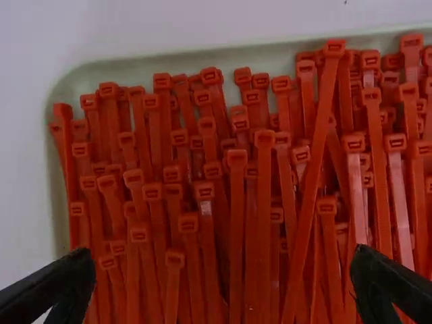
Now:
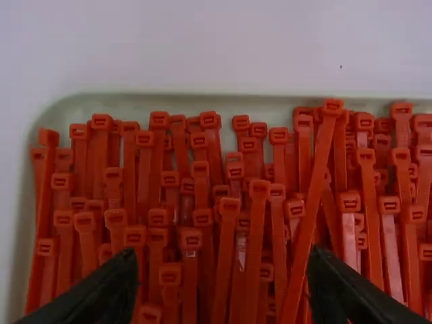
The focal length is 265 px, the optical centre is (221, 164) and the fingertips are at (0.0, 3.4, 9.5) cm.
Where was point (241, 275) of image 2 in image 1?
[253, 219]
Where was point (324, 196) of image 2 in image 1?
[329, 140]
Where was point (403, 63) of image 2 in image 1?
out of view
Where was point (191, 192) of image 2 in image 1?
[200, 148]
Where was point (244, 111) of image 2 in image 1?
[245, 63]
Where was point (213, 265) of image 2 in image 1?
[227, 212]
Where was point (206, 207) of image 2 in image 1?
[215, 160]
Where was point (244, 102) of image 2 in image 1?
[244, 54]
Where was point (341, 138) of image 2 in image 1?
[346, 79]
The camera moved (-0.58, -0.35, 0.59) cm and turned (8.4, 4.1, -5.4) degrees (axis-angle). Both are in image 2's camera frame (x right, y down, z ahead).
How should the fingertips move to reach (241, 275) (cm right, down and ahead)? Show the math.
Match in image 1: (253, 219)
Lens distortion: small
Without the rotation = (253, 219) rotated by (-8.4, -4.1, 5.4) degrees = (227, 263)
Disparity in x = 227 − 241 = -14 px
Pixels from centre = 227 − 221 = 6 px
Depth = (focal length × move right − pixels from centre × move ahead) / disparity = (265 × (-0.58) − 6 × 0.59) / (-14) = (-153.7 − 3.54) / (-14) = -157.24 / (-14) = 11.2 cm
Right of the camera = (x − centre x) × depth / focal length = (241 − 221) × 11.2 / 265 = 0.8 cm
Down from the camera = (y − centre y) × depth / focal length = (275 − 164) × 11.2 / 265 = 4.7 cm
From the fingertips = (right, down, depth) − fingertips = (0.8, 4.7, 11.2) − (0.0, 3.4, 9.5) = (0.8, 1.3, 1.7) cm
Is that point where the fingertips would close? no
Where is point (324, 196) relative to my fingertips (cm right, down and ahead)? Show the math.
Match in image 1: (329, 140)
Lens distortion: small
Without the rotation = (329, 140) rotated by (-8.4, -4.1, 5.4) degrees = (307, 188)
Disparity in x = 307 − 324 = -17 px
Pixels from centre = 307 − 221 = 86 px
Depth = (focal length × move right − pixels from centre × move ahead) / disparity = (265 × (-0.58) − 86 × 0.59) / (-17) = (-153.7 − 50.74) / (-17) = -204.44 / (-17) = 12.0 cm
Right of the camera = (x − centre x) × depth / focal length = (324 − 221) × 12.0 / 265 = 4.7 cm
Down from the camera = (y − centre y) × depth / focal length = (196 − 164) × 12.0 / 265 = 1.4 cm
From the fingertips = (right, down, depth) − fingertips = (4.7, 1.4, 12.0) − (0.0, 3.4, 9.5) = (4.7, -2.0, 2.5) cm
Is that point where the fingertips would close? no
